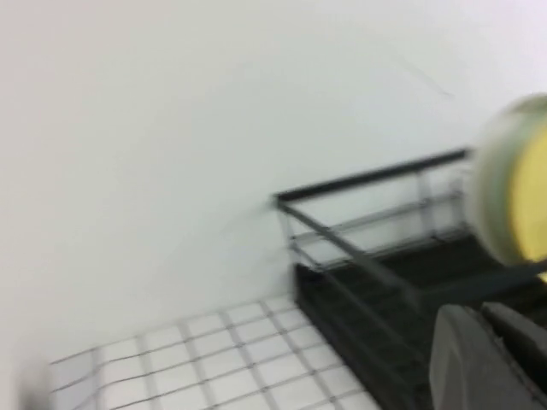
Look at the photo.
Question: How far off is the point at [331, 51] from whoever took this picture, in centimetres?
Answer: 51.4

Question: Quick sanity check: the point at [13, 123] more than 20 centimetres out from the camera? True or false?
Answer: True

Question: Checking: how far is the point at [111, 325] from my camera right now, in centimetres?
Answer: 51.8

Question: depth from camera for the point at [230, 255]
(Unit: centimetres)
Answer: 54.1

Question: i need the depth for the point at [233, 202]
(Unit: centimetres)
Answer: 52.4

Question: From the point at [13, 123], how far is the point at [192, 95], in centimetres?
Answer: 15.1

